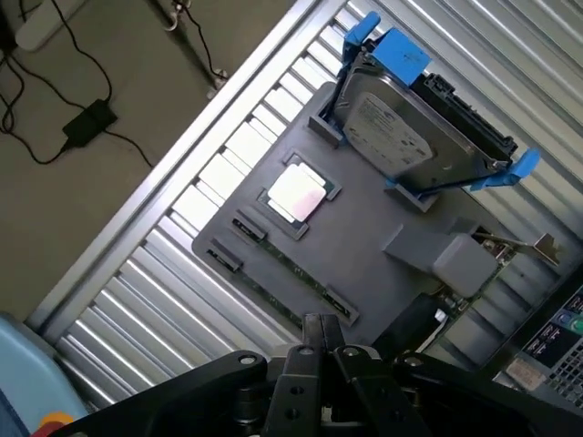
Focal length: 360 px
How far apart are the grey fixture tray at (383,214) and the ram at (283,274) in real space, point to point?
about 108 mm
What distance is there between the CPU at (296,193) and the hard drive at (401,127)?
about 124 mm
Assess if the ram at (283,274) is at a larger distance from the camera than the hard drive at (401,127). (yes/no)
yes
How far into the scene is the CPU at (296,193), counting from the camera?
about 322 mm
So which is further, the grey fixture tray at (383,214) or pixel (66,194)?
pixel (66,194)
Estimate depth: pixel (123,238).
about 348 mm
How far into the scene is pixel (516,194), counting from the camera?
about 336 mm
